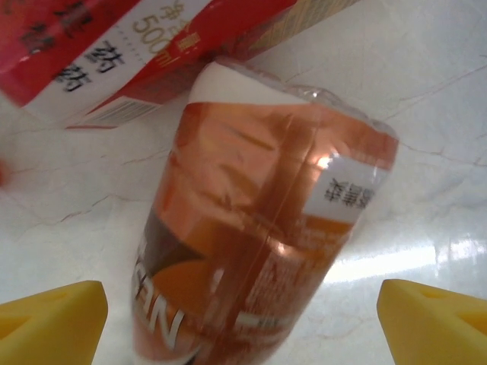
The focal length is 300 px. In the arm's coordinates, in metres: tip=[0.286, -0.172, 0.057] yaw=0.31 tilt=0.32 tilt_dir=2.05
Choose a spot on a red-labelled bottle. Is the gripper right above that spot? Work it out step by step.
Red-labelled bottle: pixel (114, 46)
Going straight down, the gripper lands at: (241, 296)
Gap right in the picture ≈ -0.025 m
Gap up in the picture ≈ 0.069 m
Picture right, in the arm's axes = (cos(yaw), sin(yaw)) = (cos(0.31), sin(0.31)) = (0.952, 0.305)
Picture up, in the arm's axes = (-sin(yaw), cos(yaw)) = (-0.305, 0.952)
Move = gap right · picture right + gap up · picture up = -0.025 · (0.952, 0.305) + 0.069 · (-0.305, 0.952) = (-0.045, 0.058) m
Goal = tip + move = (0.286, -0.172) + (-0.045, 0.058) = (0.241, -0.114) m
Length of the move = √((-0.045)² + 0.058²) = 0.073 m
Lined up (within 0.02 m)? 0.073 ≥ 0.02, so no
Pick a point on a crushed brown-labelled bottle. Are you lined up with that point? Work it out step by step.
Crushed brown-labelled bottle: pixel (266, 228)
Going straight down, the gripper lands at: (241, 296)
Gap right in the picture ≈ 0.007 m
Gap up in the picture ≈ 0.029 m
Picture right, in the arm's axes = (cos(yaw), sin(yaw)) = (cos(0.31), sin(0.31)) = (0.952, 0.305)
Picture up, in the arm's axes = (-sin(yaw), cos(yaw)) = (-0.305, 0.952)
Move = gap right · picture right + gap up · picture up = 0.007 · (0.952, 0.305) + 0.029 · (-0.305, 0.952) = (-0.002, 0.030) m
Goal = tip + move = (0.286, -0.172) + (-0.002, 0.030) = (0.284, -0.142) m
Length of the move = √((-0.002)² + 0.030²) = 0.030 m
Lined up (within 0.02 m)? 0.030 ≥ 0.02, so no
